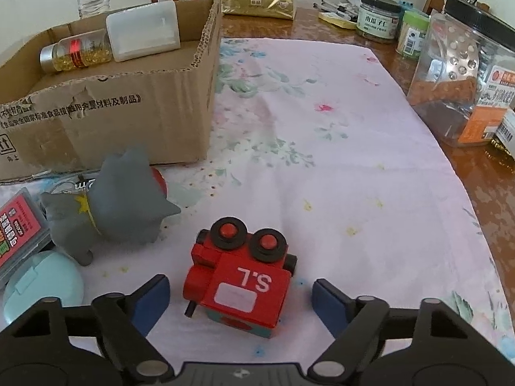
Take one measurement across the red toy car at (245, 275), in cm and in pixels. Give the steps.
Real span ≈ 4.4 cm
Endpoints: (193, 262), (288, 287)
Apparent span = √((288 - 193)² + (287 - 262)²) = 98 px
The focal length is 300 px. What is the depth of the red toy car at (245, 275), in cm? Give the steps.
Distance from the camera = focal length · real span / apparent span = 300 · 4.4 / 98 = 13.5 cm
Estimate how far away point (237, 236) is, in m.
0.13
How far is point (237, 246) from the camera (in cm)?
13.3
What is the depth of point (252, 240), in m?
0.13
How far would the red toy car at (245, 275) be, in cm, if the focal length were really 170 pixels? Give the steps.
Distance from the camera = focal length · real span / apparent span = 170 · 4.4 / 98 = 7.6 cm
